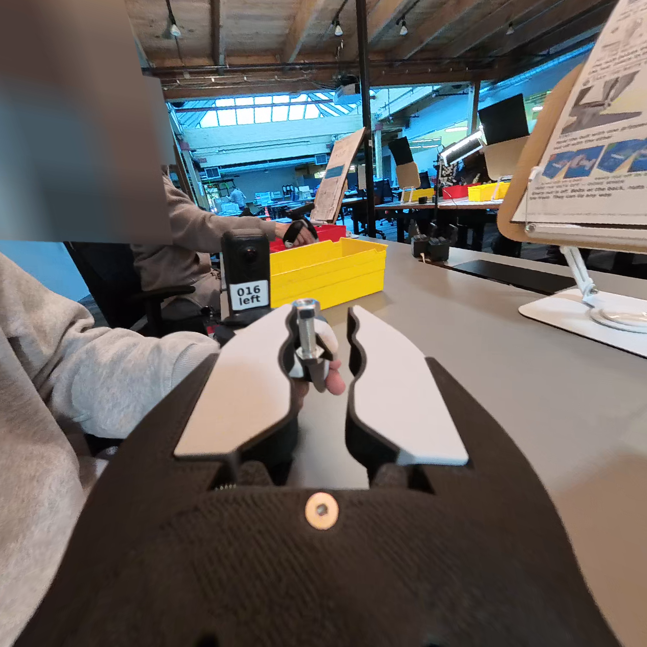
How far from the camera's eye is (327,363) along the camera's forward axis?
19.9cm

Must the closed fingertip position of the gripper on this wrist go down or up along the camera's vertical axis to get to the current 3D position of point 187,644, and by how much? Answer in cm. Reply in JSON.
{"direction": "down", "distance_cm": 5.0}

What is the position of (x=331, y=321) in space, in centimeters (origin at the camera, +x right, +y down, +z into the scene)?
(1.6, -0.3, 52.7)

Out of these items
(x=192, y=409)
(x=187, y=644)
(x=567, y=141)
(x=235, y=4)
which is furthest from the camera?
(x=235, y=4)

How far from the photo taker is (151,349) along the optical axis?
326 mm

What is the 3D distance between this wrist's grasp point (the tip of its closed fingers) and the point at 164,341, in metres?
0.26

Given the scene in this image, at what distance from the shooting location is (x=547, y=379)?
310 mm

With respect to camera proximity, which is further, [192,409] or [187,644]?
[192,409]

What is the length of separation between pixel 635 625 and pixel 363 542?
8.67 inches

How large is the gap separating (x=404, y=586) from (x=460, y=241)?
293.0 centimetres

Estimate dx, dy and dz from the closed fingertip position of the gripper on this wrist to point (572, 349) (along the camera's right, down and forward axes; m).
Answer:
(0.322, 0.041, 0.205)

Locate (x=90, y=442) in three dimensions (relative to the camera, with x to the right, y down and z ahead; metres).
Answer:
(-0.319, 0.164, 0.373)

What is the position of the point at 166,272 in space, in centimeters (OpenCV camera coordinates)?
(-57.2, -18.6, 98.9)

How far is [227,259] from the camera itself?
0.26m

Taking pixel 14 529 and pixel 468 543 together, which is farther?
pixel 14 529

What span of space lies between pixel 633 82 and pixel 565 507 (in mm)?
464

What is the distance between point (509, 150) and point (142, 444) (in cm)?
235.5

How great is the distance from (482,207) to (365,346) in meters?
2.19

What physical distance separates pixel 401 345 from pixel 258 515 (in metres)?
0.07

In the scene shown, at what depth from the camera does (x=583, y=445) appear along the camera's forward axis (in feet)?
0.77

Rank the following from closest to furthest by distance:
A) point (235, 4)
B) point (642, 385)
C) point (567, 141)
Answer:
1. point (642, 385)
2. point (567, 141)
3. point (235, 4)

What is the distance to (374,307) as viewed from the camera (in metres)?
0.56

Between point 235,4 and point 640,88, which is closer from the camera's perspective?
point 640,88

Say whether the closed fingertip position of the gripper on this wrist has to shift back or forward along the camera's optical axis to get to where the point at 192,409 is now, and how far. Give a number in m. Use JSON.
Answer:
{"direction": "back", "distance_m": 0.071}

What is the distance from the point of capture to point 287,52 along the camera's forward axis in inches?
190.99

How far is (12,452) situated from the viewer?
0.24m

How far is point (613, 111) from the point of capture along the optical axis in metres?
0.32
